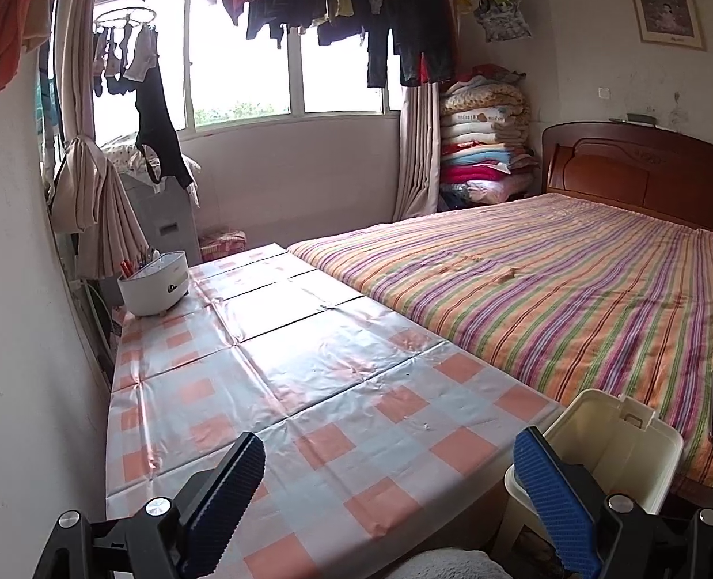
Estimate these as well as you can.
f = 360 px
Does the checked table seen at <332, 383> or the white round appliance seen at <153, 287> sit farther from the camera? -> the white round appliance
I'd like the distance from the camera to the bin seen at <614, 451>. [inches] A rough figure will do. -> 14 inches
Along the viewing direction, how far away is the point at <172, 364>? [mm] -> 576 millimeters
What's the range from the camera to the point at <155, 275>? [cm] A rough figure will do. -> 76 centimeters
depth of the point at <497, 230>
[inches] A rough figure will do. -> 47 inches
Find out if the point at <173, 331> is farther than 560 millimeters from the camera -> yes
